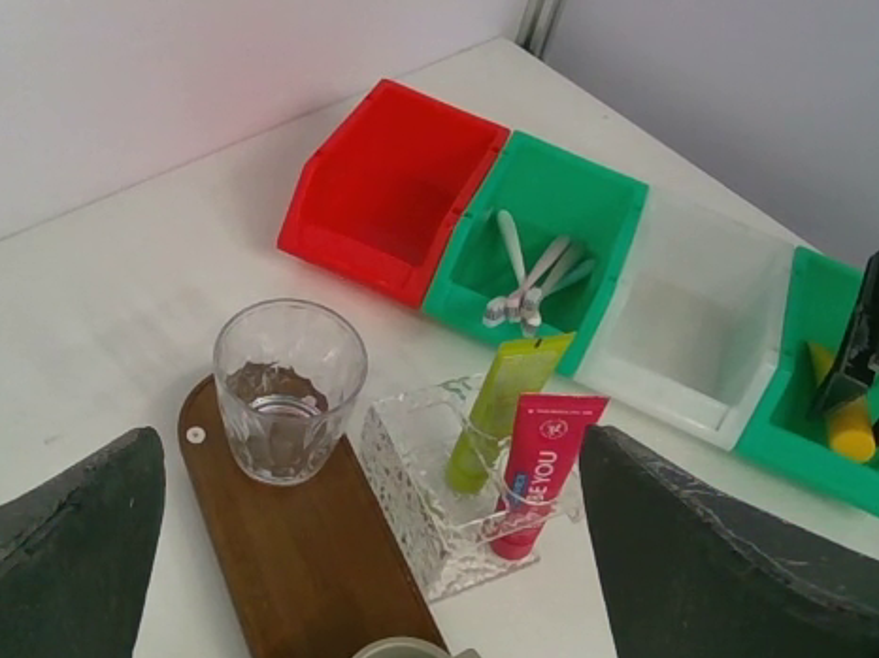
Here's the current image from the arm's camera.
lateral gap to the pink-red toothpaste tube at (557, 417)	0.093 m right.
the lime green toothpaste tube at (529, 357) lateral displacement	0.081 m right.
distance from camera to the lime green toothpaste tube at (529, 357)	0.436 m.
